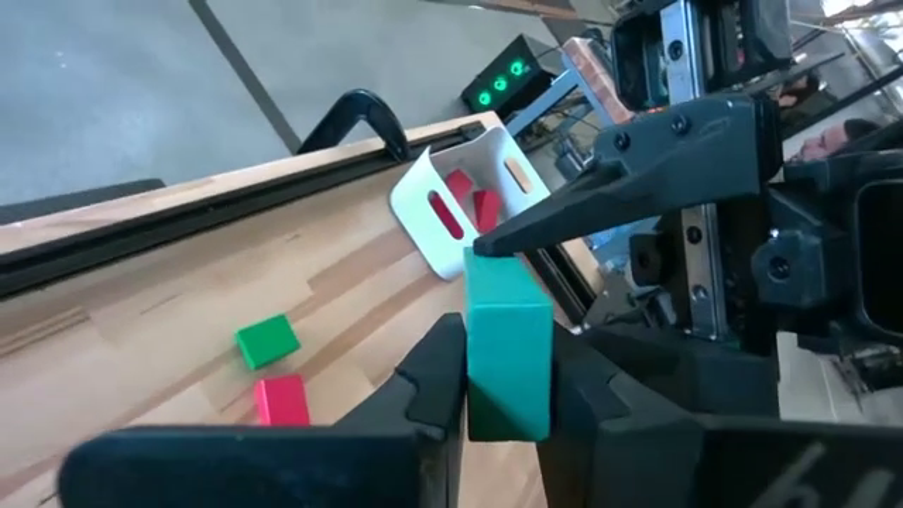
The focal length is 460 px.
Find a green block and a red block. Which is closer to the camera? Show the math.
Green block: pixel (510, 318), depth ≈ 7.9 cm
Red block: pixel (280, 397), depth ≈ 32.4 cm
Compare the depths: 7.9 < 32.4
Closer: green block
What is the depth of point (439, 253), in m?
0.497
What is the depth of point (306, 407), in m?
0.334
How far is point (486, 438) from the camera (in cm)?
8.1
